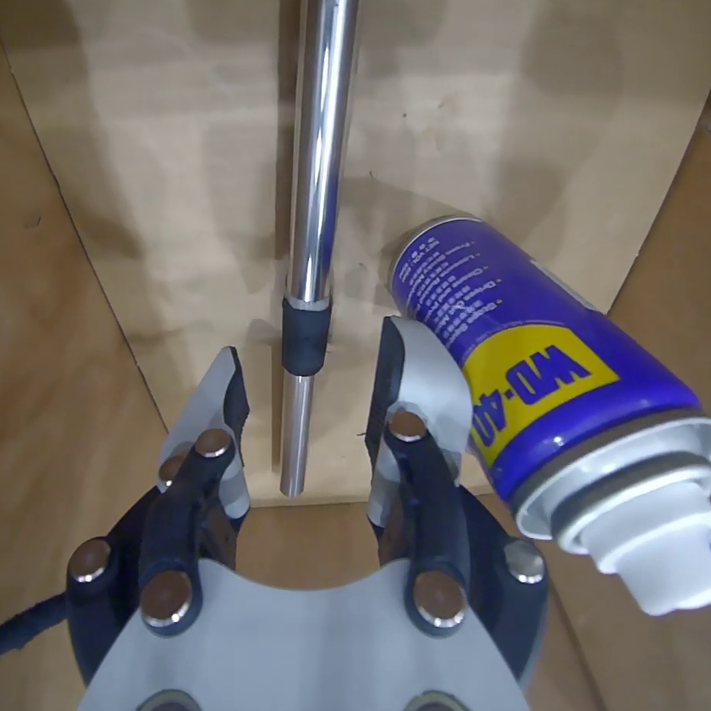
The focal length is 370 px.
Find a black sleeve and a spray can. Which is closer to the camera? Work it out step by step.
Black sleeve: at (306, 328), depth ≈ 13.8 cm
Spray can: at (530, 372), depth ≈ 8.3 cm
Compare the depths: 8.3 < 13.8
Closer to the camera: spray can
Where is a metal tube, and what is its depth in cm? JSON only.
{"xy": [325, 157], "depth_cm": 10.5}
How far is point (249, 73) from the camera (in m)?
0.11
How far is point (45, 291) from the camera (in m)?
0.12
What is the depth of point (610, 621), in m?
0.16
